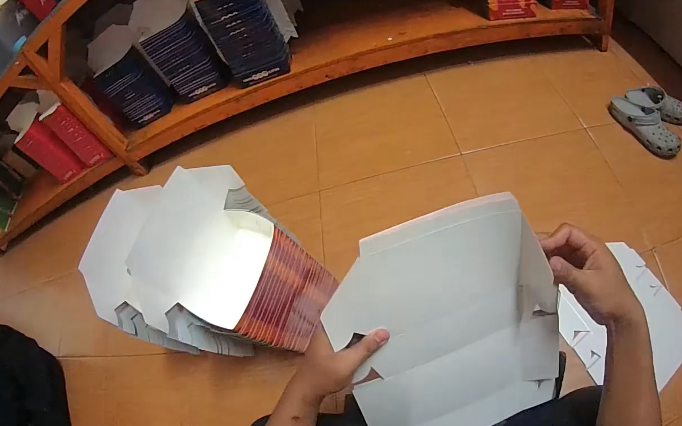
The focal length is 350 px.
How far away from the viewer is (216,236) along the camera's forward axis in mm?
546

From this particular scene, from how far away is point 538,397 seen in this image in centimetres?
40.8

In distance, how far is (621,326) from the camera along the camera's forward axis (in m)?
0.27

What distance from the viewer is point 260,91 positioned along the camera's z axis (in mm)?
1103

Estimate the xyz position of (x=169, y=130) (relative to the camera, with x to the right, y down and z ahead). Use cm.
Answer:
(-68.4, -34.2, 124.8)

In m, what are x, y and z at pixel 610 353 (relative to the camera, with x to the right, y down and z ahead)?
(0.311, 0.155, 0.284)

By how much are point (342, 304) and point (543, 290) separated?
0.25 metres

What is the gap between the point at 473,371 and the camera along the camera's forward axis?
1.285ft

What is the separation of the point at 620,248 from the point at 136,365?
1.32m

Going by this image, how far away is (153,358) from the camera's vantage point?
0.82 metres

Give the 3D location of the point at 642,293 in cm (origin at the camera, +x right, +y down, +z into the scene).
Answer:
(66.7, 16.2, 53.5)

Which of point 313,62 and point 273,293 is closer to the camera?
point 273,293

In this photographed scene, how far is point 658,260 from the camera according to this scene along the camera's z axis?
554mm

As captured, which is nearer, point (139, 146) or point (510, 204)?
point (510, 204)

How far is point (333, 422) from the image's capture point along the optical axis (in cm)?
38.8

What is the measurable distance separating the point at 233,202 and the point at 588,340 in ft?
2.42

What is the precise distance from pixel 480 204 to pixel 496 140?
67.3cm

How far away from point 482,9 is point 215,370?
1.33m

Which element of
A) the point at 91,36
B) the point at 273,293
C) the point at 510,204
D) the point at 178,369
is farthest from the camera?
the point at 91,36

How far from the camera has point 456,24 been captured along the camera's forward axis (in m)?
0.97

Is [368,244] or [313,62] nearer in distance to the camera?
[368,244]

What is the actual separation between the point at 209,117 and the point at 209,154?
5.68 inches

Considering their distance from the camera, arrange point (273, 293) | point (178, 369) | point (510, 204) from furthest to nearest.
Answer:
point (178, 369) > point (273, 293) > point (510, 204)
